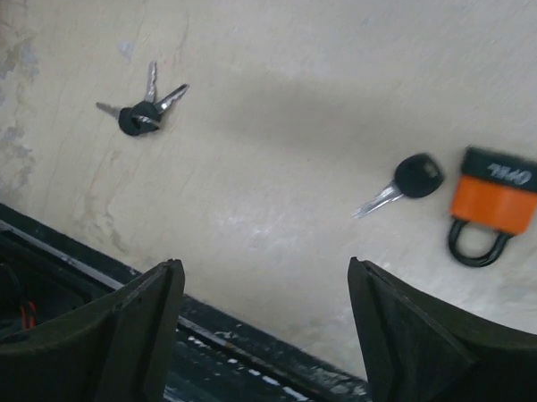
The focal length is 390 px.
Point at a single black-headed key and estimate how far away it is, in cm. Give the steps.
Position in the image: (413, 177)
Edge pixels: (354, 214), (437, 164)
Size in pixels = sqrt((437 - 354)^2 + (214 - 164)^2) = 97 px
Physical size ≈ 6.3 cm
Depth = focal length * physical size / size in pixels = 390 * 6.3 / 97 = 25.3 cm
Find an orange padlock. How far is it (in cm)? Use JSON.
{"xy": [502, 199], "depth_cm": 21.5}
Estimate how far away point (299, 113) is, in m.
0.269
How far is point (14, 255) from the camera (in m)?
0.383
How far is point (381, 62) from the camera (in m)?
0.246
